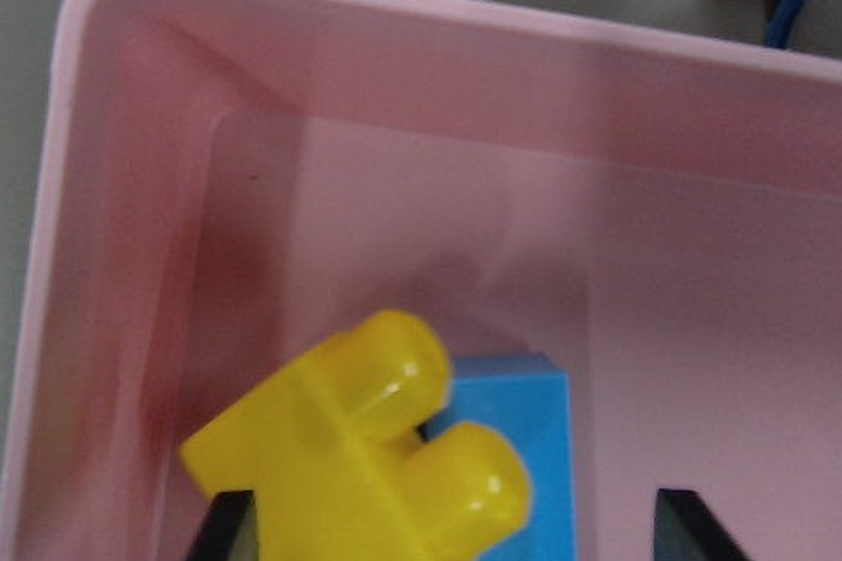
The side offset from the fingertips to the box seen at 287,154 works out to 1.8 inches to the left.
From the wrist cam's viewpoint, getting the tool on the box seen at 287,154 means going up.
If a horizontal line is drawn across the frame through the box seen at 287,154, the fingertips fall below it.
